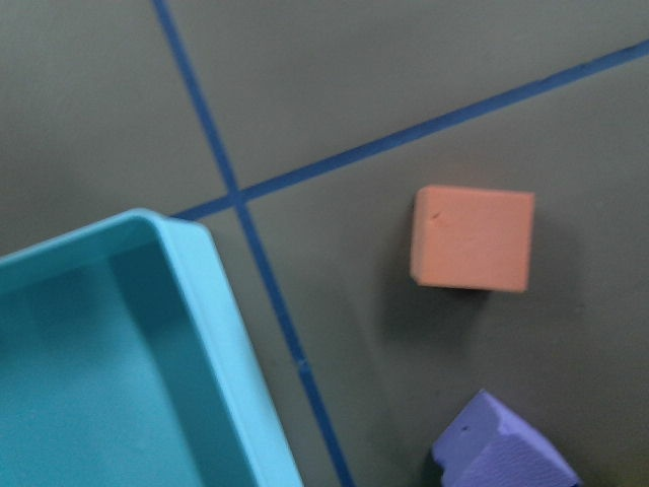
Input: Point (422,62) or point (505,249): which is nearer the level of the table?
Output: Point (422,62).
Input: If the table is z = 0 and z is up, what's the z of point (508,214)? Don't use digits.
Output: Two inches.
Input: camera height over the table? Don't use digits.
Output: Fourteen inches.
